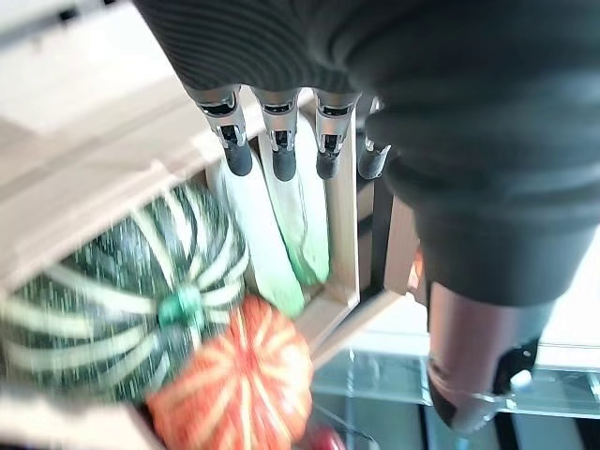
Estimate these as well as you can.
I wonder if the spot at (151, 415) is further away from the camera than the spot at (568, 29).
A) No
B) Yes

B)

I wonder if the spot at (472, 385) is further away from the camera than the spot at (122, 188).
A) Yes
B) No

B)

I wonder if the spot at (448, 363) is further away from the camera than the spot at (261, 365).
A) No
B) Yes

A)

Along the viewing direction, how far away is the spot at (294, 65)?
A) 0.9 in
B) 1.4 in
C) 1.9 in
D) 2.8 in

D)

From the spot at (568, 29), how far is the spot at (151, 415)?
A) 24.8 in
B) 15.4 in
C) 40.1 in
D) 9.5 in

B)

